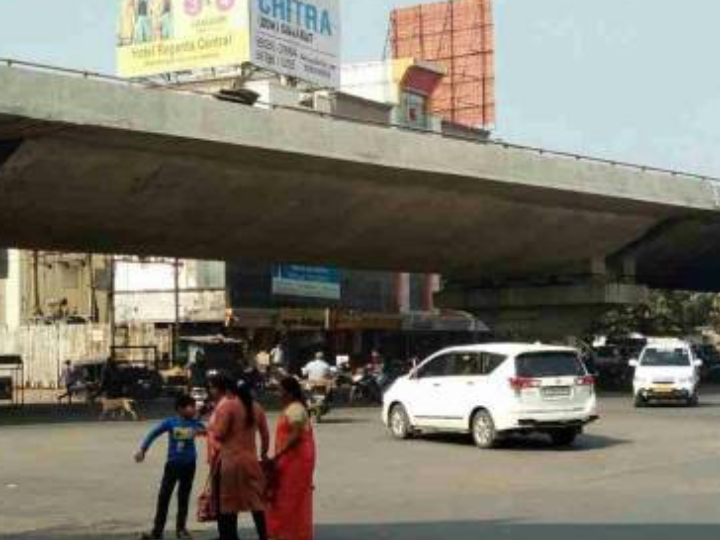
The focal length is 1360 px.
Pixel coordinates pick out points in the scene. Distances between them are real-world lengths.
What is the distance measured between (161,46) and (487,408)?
138 ft

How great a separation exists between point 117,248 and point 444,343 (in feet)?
100

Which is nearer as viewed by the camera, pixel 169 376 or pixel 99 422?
pixel 99 422

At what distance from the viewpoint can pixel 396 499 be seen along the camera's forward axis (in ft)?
55.8

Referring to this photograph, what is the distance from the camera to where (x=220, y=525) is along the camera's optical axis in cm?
1221

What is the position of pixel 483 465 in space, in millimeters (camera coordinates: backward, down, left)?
(-21573, 3076, -1928)

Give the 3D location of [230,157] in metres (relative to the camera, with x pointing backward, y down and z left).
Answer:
(-36.18, -3.01, 3.45)

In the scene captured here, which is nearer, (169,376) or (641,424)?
(641,424)

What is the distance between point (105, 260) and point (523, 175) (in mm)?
25545

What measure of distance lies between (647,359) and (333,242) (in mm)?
11934

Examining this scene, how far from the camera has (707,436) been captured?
27.5 metres

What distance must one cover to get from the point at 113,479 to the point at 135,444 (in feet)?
19.1

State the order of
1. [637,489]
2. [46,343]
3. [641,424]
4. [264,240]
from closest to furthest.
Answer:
[637,489] < [641,424] < [264,240] < [46,343]

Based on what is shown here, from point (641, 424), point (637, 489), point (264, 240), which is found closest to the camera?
point (637, 489)

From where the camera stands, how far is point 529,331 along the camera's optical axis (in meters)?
58.0

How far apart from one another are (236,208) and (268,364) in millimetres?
8827

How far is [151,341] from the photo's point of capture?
5865 centimetres

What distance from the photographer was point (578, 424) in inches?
957

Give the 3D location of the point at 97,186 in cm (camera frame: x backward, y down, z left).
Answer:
(-3575, -221, 695)

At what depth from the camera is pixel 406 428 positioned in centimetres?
2650

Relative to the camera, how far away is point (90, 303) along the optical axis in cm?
6431

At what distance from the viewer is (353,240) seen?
46454mm

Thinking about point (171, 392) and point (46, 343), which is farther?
point (46, 343)
